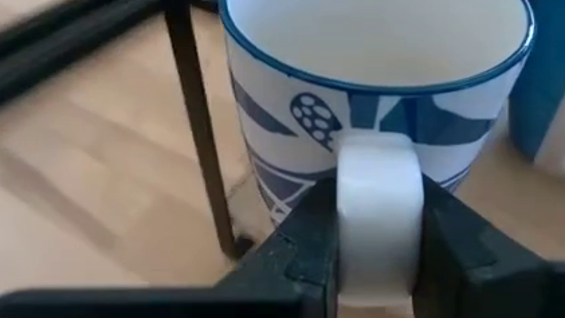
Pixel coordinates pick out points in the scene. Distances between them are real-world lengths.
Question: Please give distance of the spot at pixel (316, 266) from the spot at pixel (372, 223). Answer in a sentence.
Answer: They're about 24 mm apart.

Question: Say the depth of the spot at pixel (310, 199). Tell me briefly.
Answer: 93 mm, roughly.

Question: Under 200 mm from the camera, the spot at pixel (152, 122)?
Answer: No.

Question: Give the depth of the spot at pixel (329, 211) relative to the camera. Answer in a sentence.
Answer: Its depth is about 86 mm.

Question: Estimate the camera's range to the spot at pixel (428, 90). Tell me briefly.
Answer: Close to 91 mm.

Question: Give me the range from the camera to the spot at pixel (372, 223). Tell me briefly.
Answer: 85 mm, roughly.

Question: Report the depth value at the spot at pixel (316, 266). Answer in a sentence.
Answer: Its depth is about 65 mm.

